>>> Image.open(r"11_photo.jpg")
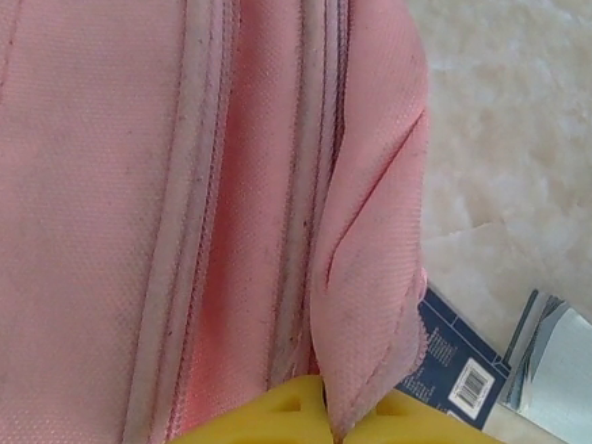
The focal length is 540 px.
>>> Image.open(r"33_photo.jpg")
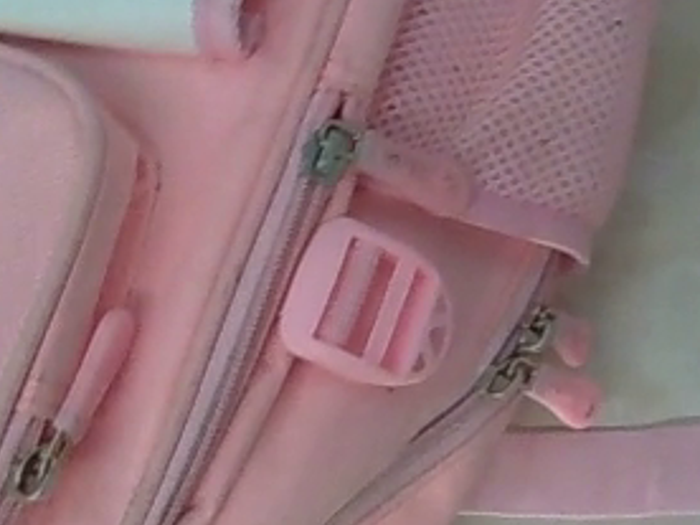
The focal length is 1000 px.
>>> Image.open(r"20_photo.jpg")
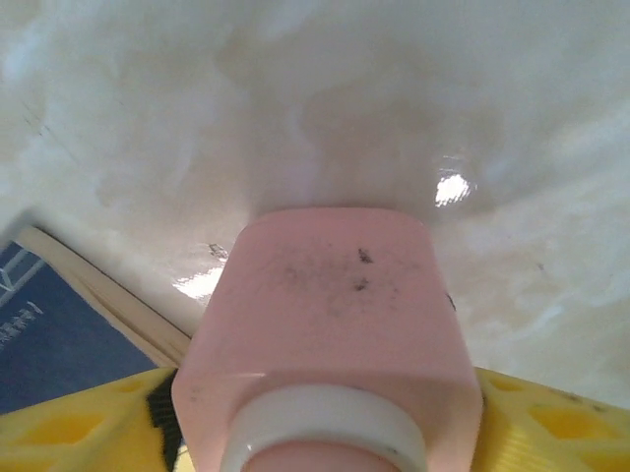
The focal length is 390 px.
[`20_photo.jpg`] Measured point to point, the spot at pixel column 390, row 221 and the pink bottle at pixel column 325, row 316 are 3.9 cm apart.
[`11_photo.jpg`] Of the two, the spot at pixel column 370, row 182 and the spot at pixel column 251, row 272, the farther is the spot at pixel column 251, row 272.
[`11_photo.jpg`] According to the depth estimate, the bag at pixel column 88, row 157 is 10.7 cm from the camera.
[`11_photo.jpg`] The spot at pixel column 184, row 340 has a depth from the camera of 10.6 cm.
